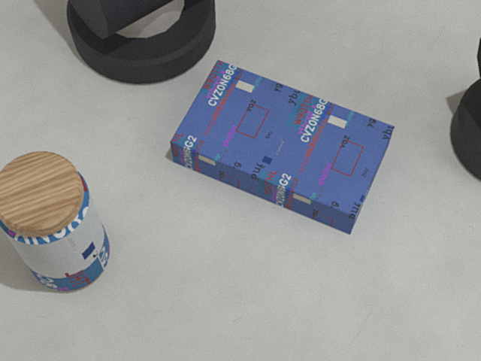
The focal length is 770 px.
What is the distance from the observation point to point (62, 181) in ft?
1.761

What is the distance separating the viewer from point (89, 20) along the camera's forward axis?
67.5 cm

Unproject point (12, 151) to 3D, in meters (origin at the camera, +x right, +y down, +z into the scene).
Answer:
(-0.203, -0.026, 0.689)

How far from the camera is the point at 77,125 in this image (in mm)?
701

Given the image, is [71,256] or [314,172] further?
[314,172]

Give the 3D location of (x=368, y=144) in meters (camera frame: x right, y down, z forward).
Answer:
(0.107, -0.031, 0.649)

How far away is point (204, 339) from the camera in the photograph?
610mm

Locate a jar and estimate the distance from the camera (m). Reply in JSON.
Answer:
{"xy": [52, 220], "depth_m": 0.523}

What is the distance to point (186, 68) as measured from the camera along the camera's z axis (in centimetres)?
71.9

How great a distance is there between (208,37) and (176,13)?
3.8 centimetres

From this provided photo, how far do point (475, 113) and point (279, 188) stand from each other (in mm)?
184

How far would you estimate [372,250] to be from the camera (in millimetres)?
644

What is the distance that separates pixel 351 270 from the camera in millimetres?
636

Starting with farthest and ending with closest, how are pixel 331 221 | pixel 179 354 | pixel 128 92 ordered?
pixel 128 92
pixel 331 221
pixel 179 354

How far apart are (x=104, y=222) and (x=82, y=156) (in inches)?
2.72

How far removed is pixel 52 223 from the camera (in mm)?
523
